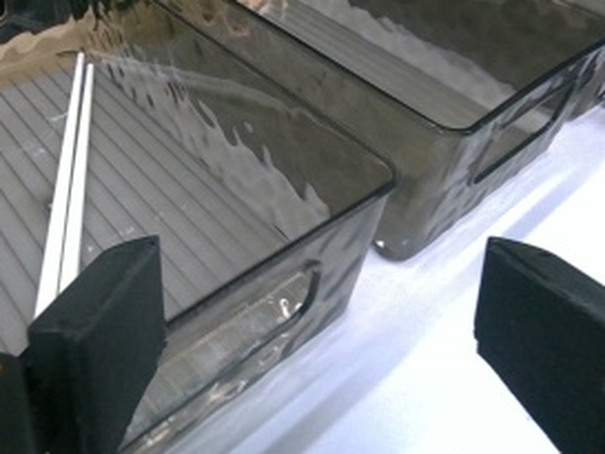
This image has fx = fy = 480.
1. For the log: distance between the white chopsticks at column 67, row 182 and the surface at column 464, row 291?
Best guess: 19.7 centimetres.
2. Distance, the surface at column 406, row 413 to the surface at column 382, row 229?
Around 8.0 centimetres.
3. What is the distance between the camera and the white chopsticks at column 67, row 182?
The camera is 23.2 centimetres from the white chopsticks at column 67, row 182.
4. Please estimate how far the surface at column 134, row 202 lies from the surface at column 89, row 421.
I'd say 17.9 centimetres.
